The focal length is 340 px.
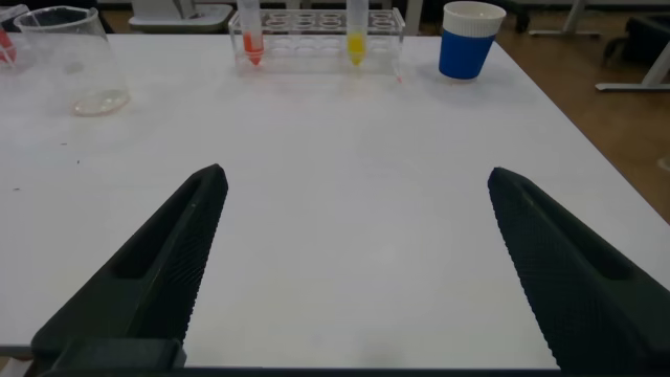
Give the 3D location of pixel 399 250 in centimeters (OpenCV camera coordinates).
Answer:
(5.4, 4.8, 27.5)

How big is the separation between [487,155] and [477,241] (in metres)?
0.126

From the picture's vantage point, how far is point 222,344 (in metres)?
0.221

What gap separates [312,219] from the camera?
0.299 meters

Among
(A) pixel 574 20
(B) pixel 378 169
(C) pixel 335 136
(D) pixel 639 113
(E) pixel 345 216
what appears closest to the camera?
(E) pixel 345 216

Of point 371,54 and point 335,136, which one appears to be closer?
point 335,136

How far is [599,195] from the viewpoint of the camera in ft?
1.060

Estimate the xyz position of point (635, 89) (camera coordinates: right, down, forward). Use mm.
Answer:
(1775, -598, 1966)

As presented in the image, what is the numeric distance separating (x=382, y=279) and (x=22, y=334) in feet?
0.811

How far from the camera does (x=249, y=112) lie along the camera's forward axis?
0.429m

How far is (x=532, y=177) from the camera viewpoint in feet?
1.117

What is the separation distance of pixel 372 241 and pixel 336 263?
0.121 feet

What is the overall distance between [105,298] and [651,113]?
99.13 inches

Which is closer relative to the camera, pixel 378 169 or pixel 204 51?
pixel 378 169

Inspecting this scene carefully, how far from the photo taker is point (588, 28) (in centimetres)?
278.6

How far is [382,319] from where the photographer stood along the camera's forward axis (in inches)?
9.19

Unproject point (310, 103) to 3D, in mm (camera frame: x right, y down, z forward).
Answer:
(-29, -116, 445)

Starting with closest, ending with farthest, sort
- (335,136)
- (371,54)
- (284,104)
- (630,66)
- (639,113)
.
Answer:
1. (335,136)
2. (284,104)
3. (371,54)
4. (639,113)
5. (630,66)

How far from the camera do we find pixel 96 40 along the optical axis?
15.06 inches

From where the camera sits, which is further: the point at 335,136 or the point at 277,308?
the point at 335,136

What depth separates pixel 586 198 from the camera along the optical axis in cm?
32.0

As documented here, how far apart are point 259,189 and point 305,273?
0.106 metres

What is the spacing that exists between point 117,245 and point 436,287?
256 mm
